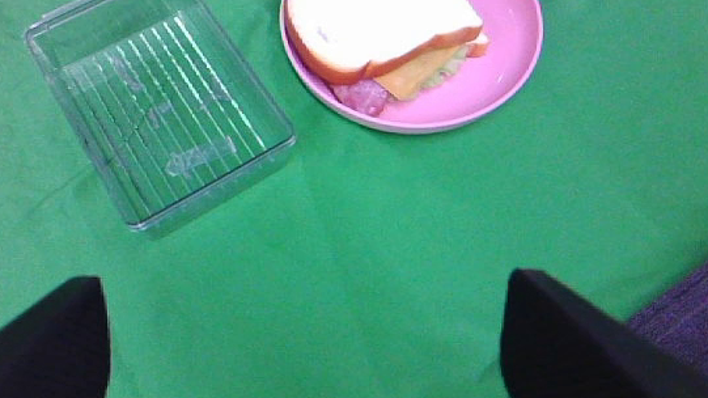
how far in front of the tool tip is the bread, along the approach
Answer in inches.
Answer:
16 in ahead.
left or right of the jaws: the bread
Answer:
Pretty sure it's right.
